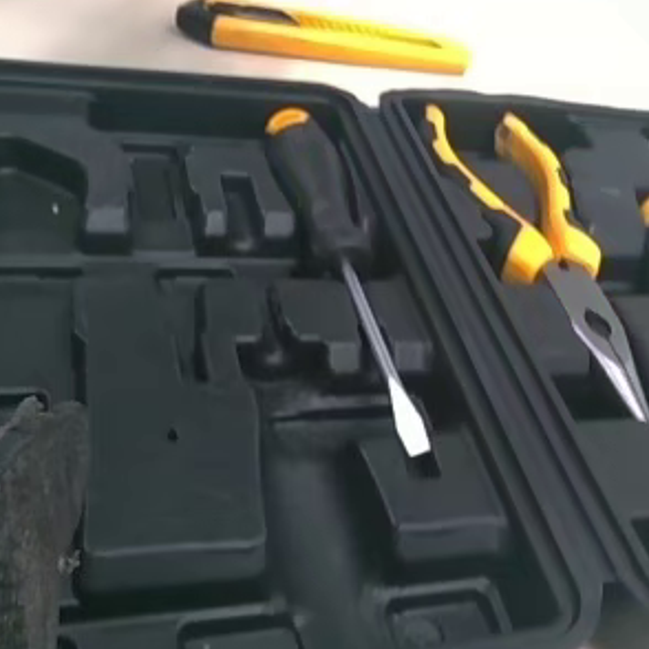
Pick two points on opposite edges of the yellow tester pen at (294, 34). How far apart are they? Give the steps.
True span ≈ 14.0 cm
Opposite edges: (177, 15), (466, 63)
Span in pixels = √((466 − 177)² + (63 − 15)²) = 293 px
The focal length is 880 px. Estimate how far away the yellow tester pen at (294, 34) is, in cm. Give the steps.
Depth = focal length × true span ÷ span in pixels = 880 × 14.0 ÷ 293 = 42.0 cm
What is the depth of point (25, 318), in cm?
23.3
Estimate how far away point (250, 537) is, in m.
0.188
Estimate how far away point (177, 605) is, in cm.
18.4
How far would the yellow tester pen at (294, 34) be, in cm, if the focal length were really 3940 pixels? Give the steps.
Depth = focal length × true span ÷ span in pixels = 3940 × 14.0 ÷ 293 = 188.3 cm
